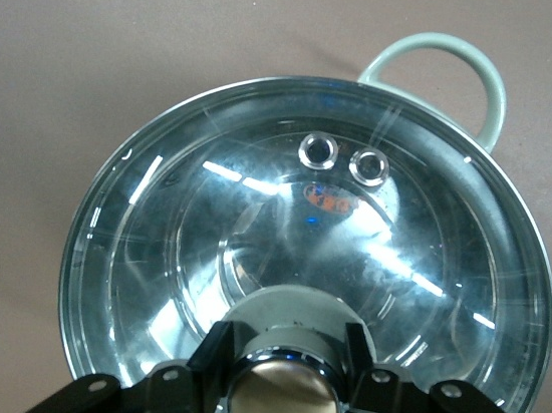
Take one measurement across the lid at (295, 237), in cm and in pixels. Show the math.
Actual size ≈ 21.9 cm
Opposite edges: (75, 219), (546, 259)
Apparent size = √((546 − 75)² + (259 − 219)²) = 473 px
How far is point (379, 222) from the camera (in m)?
0.210
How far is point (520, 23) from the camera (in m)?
0.282
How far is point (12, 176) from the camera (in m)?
0.324
